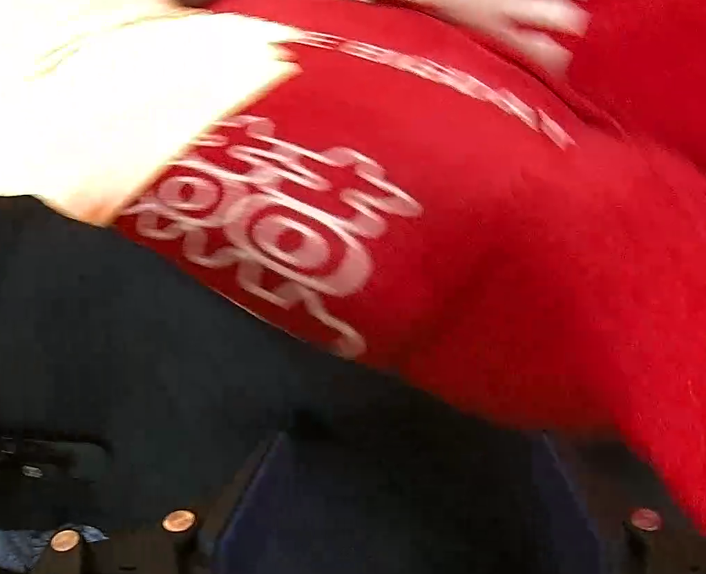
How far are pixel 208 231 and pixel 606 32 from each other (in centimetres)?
31.4

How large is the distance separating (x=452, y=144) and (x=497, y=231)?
7.5 centimetres

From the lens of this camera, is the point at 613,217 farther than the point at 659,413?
Yes

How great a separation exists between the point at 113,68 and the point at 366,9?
25.5 cm

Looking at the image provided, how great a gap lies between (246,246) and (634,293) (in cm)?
21.9

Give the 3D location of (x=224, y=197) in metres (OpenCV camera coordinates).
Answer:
(-0.079, -0.055, 0.249)

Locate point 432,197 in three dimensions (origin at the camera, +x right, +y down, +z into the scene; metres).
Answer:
(0.048, -0.055, 0.257)

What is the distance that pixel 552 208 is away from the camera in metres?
0.26

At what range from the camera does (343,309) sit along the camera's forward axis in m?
0.22

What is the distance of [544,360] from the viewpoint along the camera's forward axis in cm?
19.3

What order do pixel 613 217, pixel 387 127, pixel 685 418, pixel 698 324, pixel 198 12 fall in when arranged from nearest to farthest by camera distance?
pixel 685 418
pixel 698 324
pixel 613 217
pixel 387 127
pixel 198 12

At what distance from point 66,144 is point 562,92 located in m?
0.43

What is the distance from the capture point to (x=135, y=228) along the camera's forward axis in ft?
0.80

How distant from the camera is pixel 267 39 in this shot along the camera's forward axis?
1.074 ft

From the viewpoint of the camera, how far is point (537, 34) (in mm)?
287

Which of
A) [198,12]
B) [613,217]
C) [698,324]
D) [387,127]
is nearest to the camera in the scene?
[698,324]

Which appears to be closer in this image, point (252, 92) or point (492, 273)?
point (492, 273)

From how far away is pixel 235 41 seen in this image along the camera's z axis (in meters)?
0.33

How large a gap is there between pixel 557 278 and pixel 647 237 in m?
0.08

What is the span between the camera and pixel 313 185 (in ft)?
0.83

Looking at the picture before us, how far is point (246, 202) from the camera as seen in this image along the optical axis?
247 mm

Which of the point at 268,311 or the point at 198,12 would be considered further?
the point at 198,12

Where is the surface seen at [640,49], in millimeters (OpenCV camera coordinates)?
(201, -184, 225)
